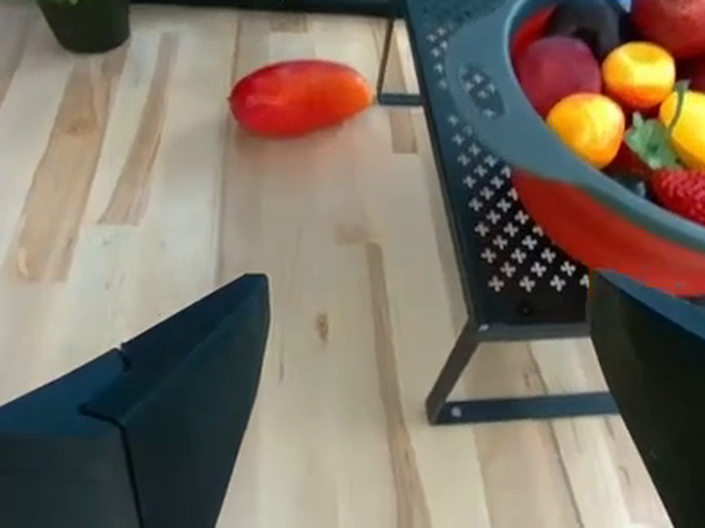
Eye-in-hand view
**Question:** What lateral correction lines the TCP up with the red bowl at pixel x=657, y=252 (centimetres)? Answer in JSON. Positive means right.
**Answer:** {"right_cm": 9.7}

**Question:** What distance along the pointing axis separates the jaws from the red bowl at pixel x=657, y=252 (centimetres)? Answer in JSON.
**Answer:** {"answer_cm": 11.2}

